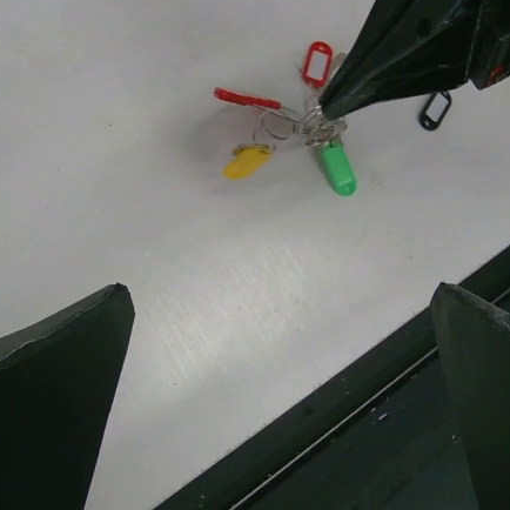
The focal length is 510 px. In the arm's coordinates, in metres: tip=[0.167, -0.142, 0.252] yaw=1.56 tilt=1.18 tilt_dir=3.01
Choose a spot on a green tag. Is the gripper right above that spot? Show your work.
Green tag: at (340, 172)
Going straight down, the gripper lands at: (193, 347)
Error right in the image ~ 0.107 m
Error up in the image ~ 0.140 m
Image right, in the arm's axes = (cos(yaw), sin(yaw)) = (cos(1.56), sin(1.56)) = (0.011, 1.000)
Image up, in the arm's axes = (-sin(yaw), cos(yaw)) = (-1.000, 0.011)
Move = error right * image right + error up * image up = 0.107 * (0.011, 1.000) + 0.140 * (-1.000, 0.011) = (-0.139, 0.109) m
New position = tip + move = (0.167, -0.142) + (-0.139, 0.109) = (0.028, -0.033) m
Distance to move = sqrt((-0.139)**2 + 0.109**2) = 0.177 m
Lined up (within 0.02 m)? 0.177 >= 0.02, so no
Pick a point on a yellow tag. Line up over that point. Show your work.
Yellow tag: at (253, 154)
Going straight down, the gripper lands at: (193, 347)
Error right in the image ~ 0.037 m
Error up in the image ~ 0.150 m
Image right, in the arm's axes = (cos(yaw), sin(yaw)) = (cos(1.56), sin(1.56)) = (0.011, 1.000)
Image up, in the arm's axes = (-sin(yaw), cos(yaw)) = (-1.000, 0.011)
Move = error right * image right + error up * image up = 0.037 * (0.011, 1.000) + 0.150 * (-1.000, 0.011) = (-0.150, 0.039) m
New position = tip + move = (0.167, -0.142) + (-0.150, 0.039) = (0.017, -0.103) m
Distance to move = sqrt((-0.150)**2 + 0.039**2) = 0.155 m
Lined up before moving (within 0.02 m)? 0.155 >= 0.02, so no
